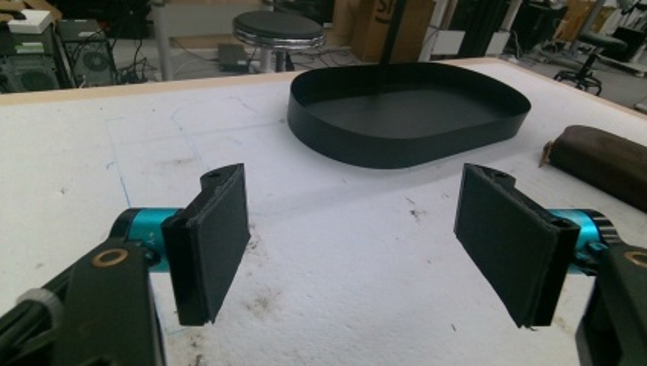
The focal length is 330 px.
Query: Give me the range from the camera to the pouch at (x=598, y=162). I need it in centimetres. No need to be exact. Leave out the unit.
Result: 30
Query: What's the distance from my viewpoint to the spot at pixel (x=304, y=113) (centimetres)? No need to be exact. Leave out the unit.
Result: 28
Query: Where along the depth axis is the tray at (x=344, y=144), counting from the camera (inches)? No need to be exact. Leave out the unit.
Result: 11
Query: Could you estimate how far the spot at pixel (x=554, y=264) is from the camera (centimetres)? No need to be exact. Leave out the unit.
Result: 7
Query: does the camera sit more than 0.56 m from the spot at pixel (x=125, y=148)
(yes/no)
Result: No
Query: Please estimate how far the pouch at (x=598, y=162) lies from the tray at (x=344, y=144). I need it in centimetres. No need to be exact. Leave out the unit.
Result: 24
